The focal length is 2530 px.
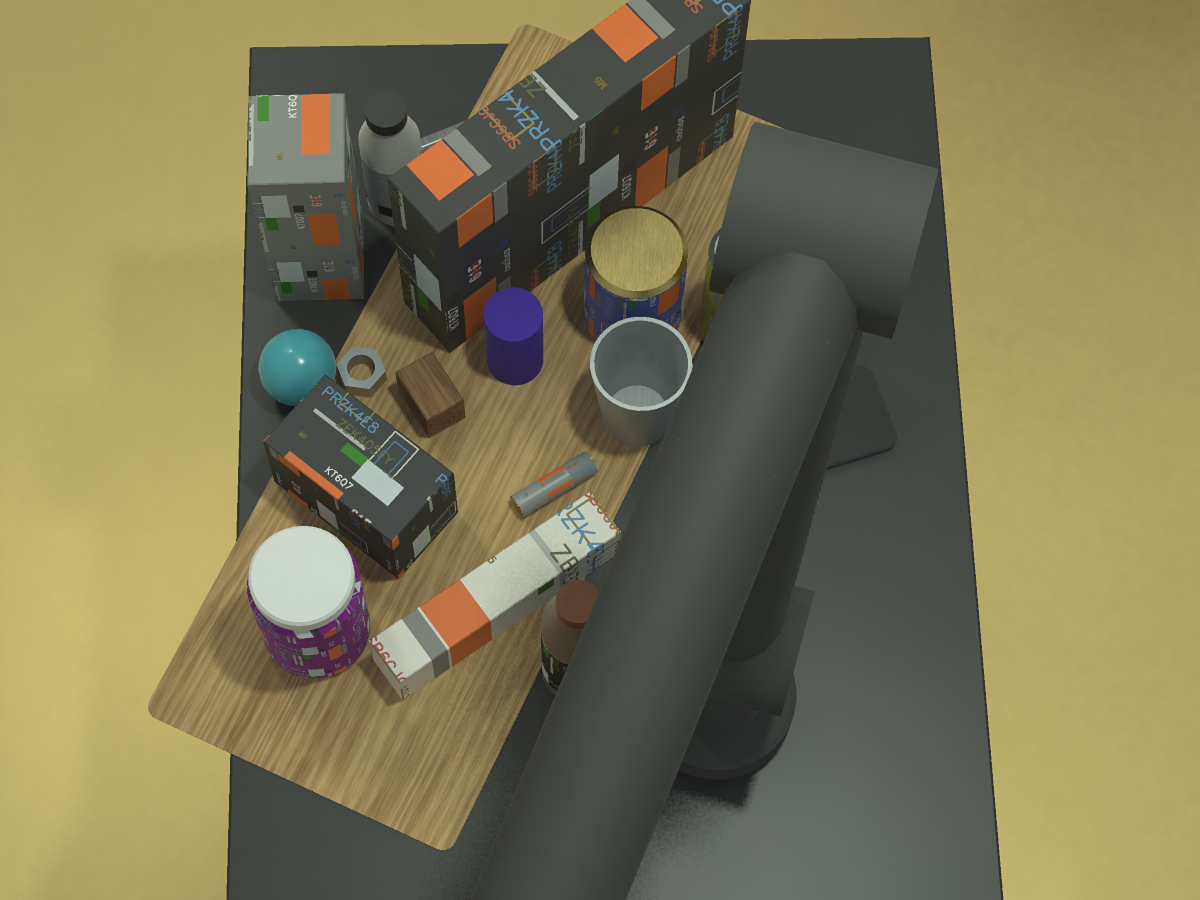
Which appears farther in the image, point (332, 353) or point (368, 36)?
point (368, 36)

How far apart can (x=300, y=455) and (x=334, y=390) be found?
0.054m

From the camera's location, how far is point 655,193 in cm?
194.6

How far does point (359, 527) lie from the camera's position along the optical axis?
1.789 meters

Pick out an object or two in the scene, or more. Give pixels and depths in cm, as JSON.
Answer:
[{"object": "ball", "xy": [295, 364], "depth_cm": 183.4}]

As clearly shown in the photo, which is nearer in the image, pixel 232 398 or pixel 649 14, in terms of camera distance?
pixel 649 14

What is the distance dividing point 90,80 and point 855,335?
1.781 meters

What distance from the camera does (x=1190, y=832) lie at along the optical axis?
257.4 cm

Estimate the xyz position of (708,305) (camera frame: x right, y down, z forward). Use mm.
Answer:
(79, -105, 1842)

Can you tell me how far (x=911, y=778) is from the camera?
178.7 cm

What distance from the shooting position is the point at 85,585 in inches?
104.37

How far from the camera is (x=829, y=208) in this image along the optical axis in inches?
46.88

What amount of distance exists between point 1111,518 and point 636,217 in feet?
3.432

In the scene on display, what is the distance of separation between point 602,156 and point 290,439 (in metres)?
0.301

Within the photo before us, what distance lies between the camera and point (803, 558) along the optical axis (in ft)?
6.056

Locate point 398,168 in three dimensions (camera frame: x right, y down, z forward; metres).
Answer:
(-0.148, -0.206, 1.854)

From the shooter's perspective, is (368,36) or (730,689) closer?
(730,689)

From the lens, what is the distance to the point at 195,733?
1789 millimetres
